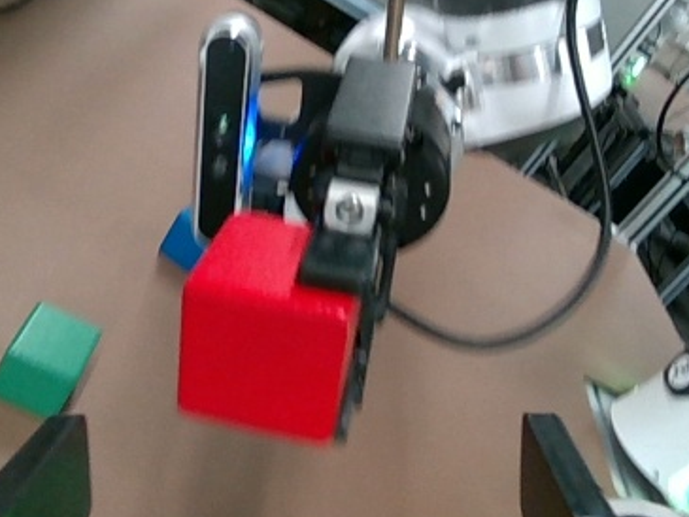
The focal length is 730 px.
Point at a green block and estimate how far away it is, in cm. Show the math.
Position in the image: (38, 372)
Opposite edges: (23, 406), (69, 314)
Size in the image = sqrt((69 - 23)^2 + (406 - 314)^2) = 103 px
Actual size ≈ 6.8 cm
Depth = focal length * actual size / size in the image = 730 * 6.8 / 103 = 48.2 cm
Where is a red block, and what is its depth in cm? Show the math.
Position in the image: (265, 342)
Opposite edges: (247, 424), (287, 223)
Size in the image = sqrt((287 - 247)^2 + (424 - 223)^2) = 205 px
Actual size ≈ 8.5 cm
Depth = focal length * actual size / size in the image = 730 * 8.5 / 205 = 30.3 cm
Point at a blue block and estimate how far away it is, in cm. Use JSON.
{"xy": [178, 240], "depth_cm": 71.4}
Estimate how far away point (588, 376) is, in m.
0.997
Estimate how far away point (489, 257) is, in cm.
113.3
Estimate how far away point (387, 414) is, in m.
0.712
